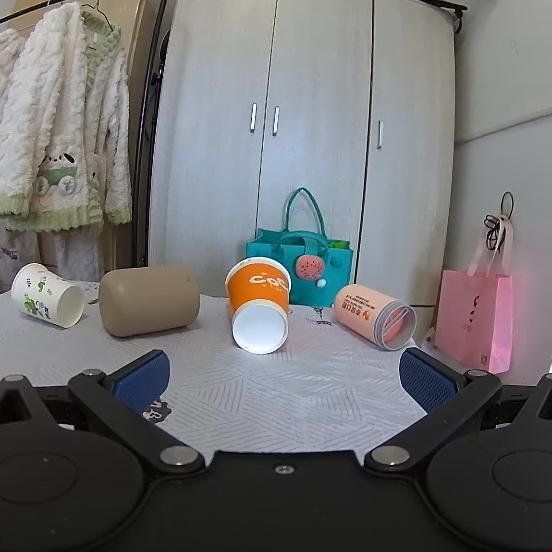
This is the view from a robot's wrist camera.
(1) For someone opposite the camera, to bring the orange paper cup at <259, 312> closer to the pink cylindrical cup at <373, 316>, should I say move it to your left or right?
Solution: left
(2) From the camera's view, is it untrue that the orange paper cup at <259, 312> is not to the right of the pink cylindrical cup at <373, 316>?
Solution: no
